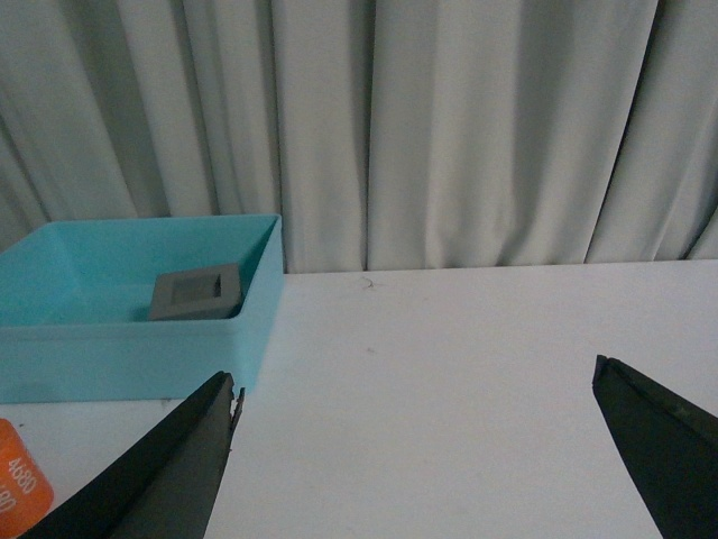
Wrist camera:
What is the depth value of the point at (662, 212), in millimetres? Return JSON.

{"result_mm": 610}

Which is farther from the spot the photo was taken from, the point at (357, 312) or the point at (408, 62)? Return JSON.

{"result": "point at (357, 312)"}

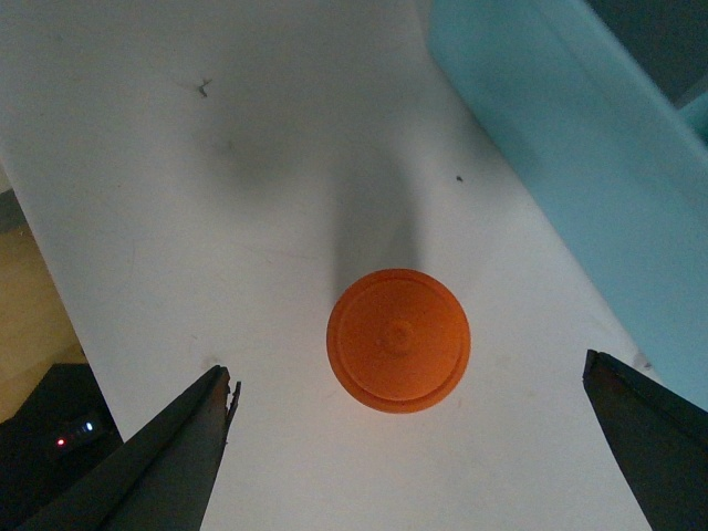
What is the depth value of the point at (112, 84), in millimetres? Return JSON.

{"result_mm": 244}

Which is farther from the spot the photo was taken from, the orange cylinder at (398, 340) or the point at (541, 292)? Return JSON.

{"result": "point at (541, 292)"}

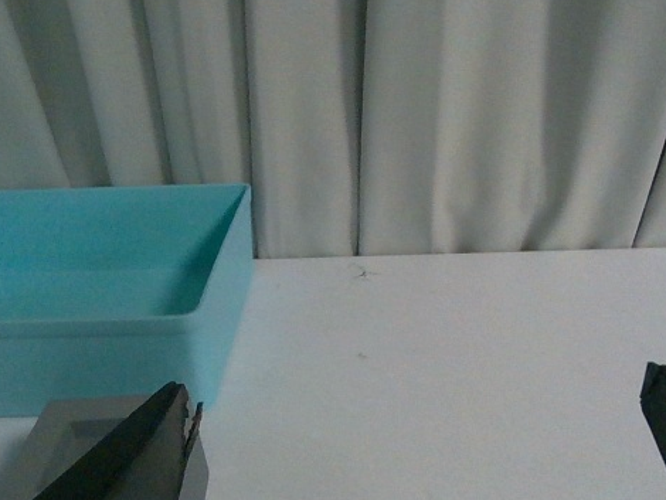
What is the depth value of the square cube at (71, 431), in millimetres? Return JSON.

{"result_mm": 349}

Which is farther from the spot the photo was taken from, the point at (379, 98) or the point at (451, 421)? Return JSON.

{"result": "point at (379, 98)"}

